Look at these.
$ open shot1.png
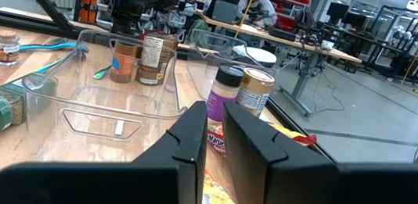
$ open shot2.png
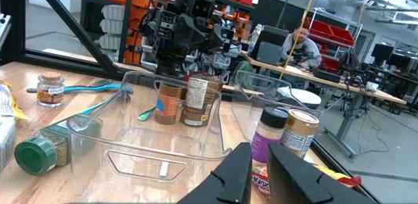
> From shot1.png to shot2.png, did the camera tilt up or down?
up
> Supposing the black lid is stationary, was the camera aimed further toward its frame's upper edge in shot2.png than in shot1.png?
yes
